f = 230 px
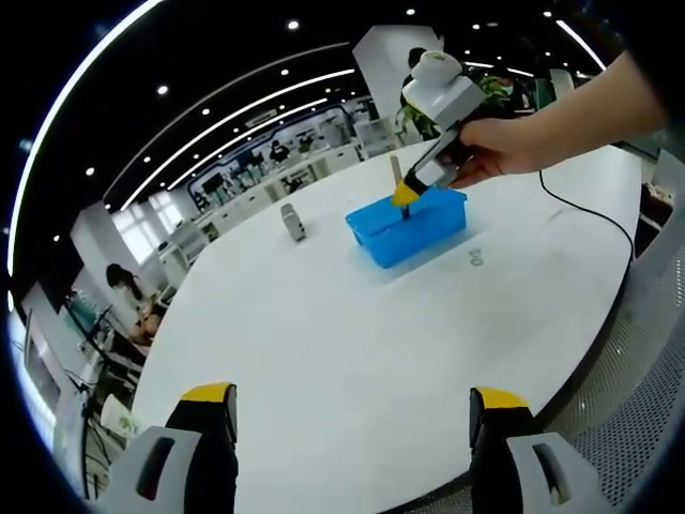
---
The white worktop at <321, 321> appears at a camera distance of 274mm.
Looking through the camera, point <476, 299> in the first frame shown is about 215mm away.
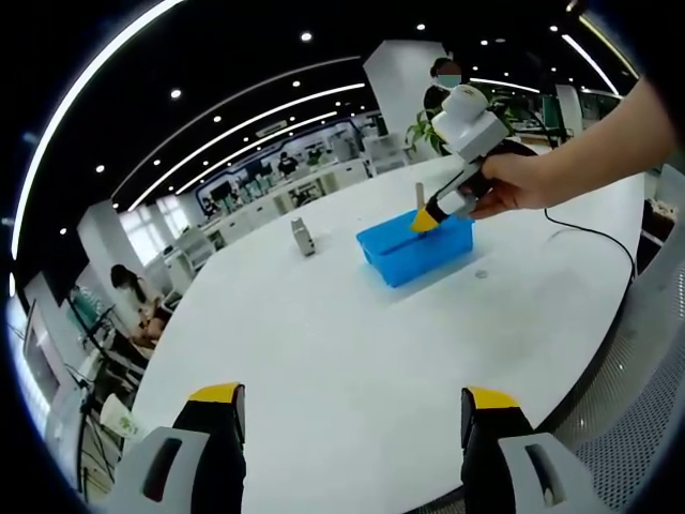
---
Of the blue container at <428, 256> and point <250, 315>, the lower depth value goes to the blue container at <428, 256>.
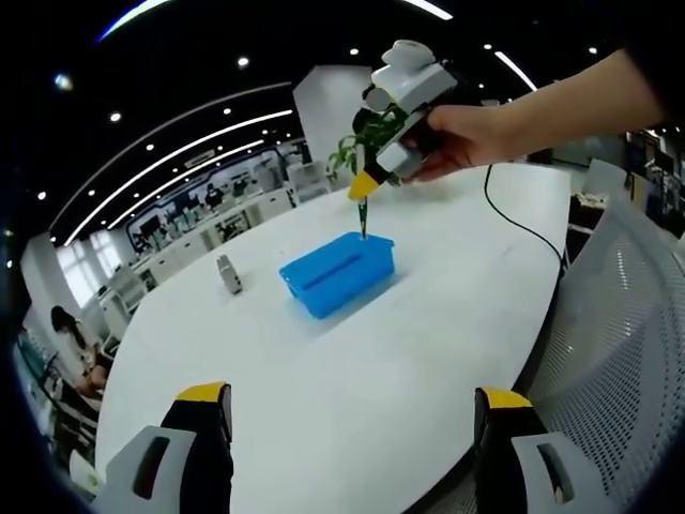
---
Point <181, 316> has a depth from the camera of 452mm.
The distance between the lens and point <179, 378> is 268mm.
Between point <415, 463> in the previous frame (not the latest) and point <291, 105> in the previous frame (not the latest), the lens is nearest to point <415, 463> in the previous frame (not the latest).
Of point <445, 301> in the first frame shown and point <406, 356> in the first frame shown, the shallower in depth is point <406, 356> in the first frame shown.
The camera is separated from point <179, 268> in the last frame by 2019mm.
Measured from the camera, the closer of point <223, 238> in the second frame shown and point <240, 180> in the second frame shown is point <223, 238> in the second frame shown.
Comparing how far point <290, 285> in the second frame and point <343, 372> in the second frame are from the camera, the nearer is point <343, 372> in the second frame.
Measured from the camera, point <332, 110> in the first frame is 4132mm away.
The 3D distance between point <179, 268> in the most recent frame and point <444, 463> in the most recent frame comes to 2840mm.
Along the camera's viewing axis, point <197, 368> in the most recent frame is 283mm out.
